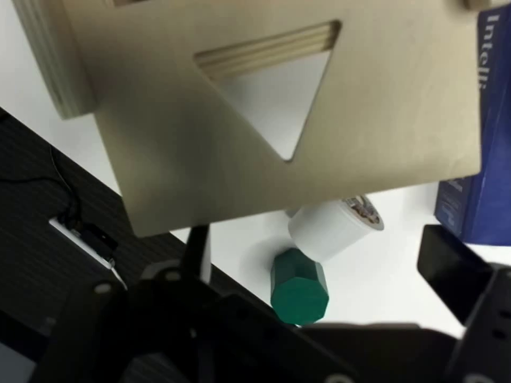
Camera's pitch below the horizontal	69 deg
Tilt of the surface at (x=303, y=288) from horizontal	4 deg
